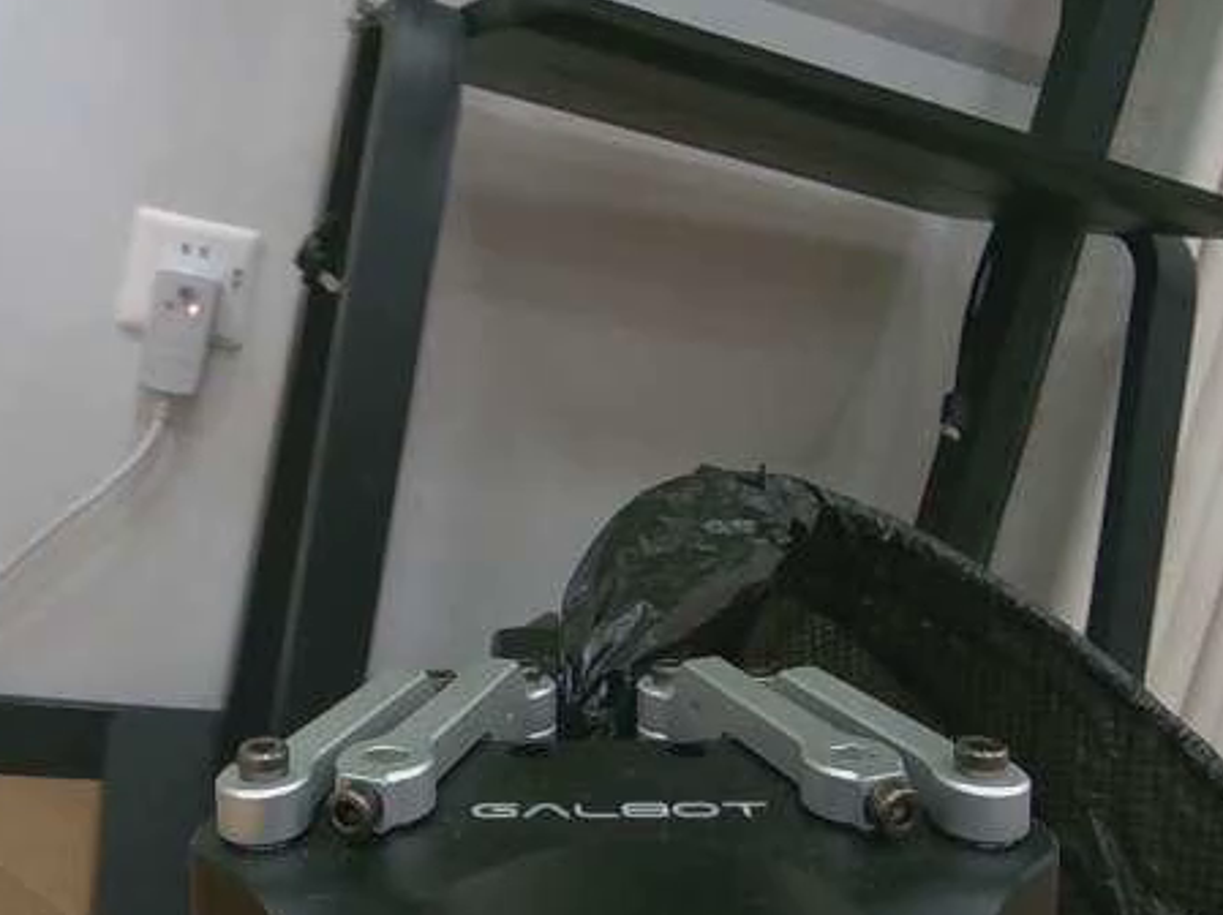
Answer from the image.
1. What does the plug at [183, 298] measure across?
around 4.5 cm
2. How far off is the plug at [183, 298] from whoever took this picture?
around 73.5 cm
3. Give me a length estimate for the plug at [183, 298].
around 8.5 cm
